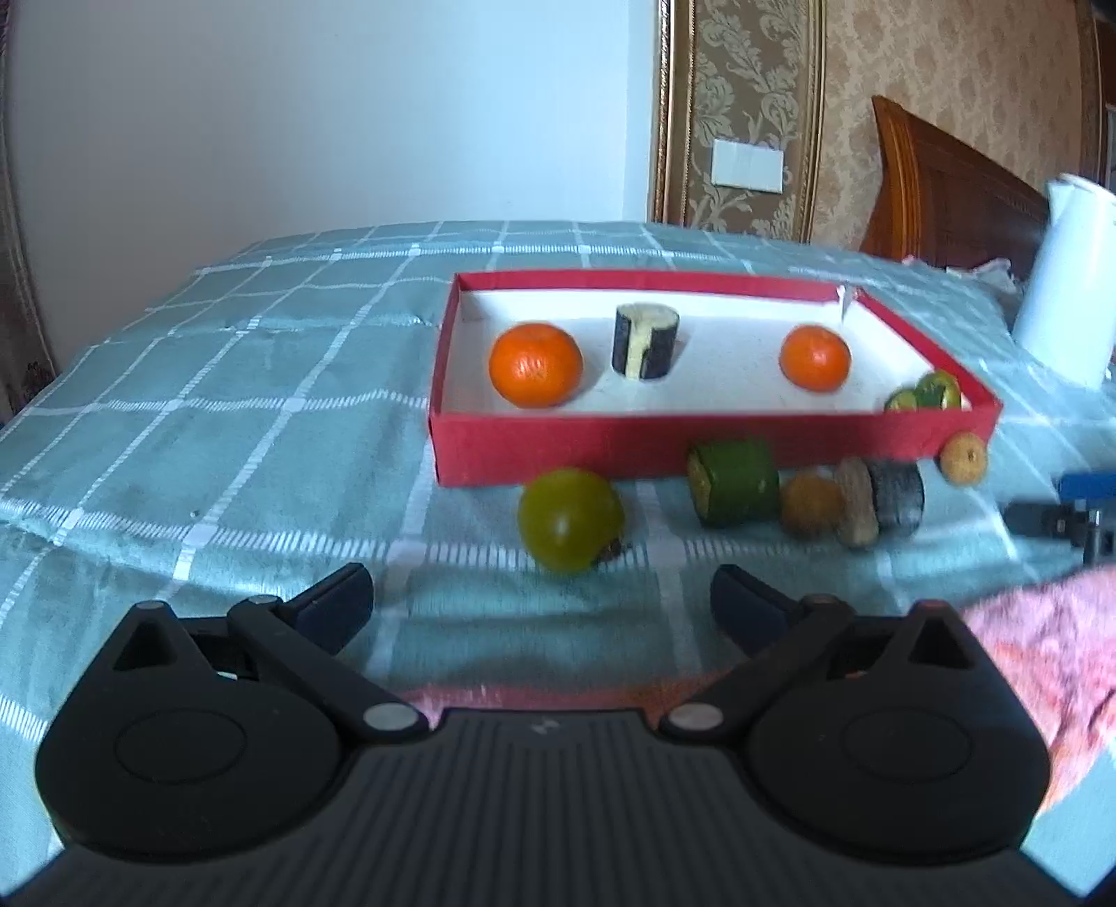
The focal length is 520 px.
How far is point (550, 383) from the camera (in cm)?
23.4
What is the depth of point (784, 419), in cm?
19.3
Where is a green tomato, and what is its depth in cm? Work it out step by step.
Location: (569, 520)
Opposite edges: (520, 534), (622, 507)
Size in pixels = sqrt((622 - 520)**2 + (534 - 507)**2) = 106 px
Actual size ~ 3.3 cm
Depth = focal length * actual size / size in pixels = 520 * 3.3 / 106 = 16.2 cm
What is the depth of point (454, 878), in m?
0.035
